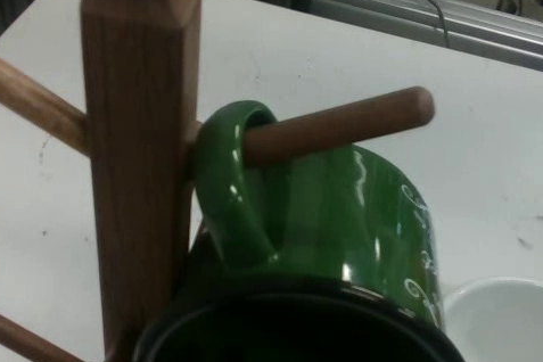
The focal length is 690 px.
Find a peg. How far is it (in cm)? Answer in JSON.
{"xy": [340, 125], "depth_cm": 15.9}
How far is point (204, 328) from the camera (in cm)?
17.9
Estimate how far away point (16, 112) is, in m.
0.169
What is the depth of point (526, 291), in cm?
44.9
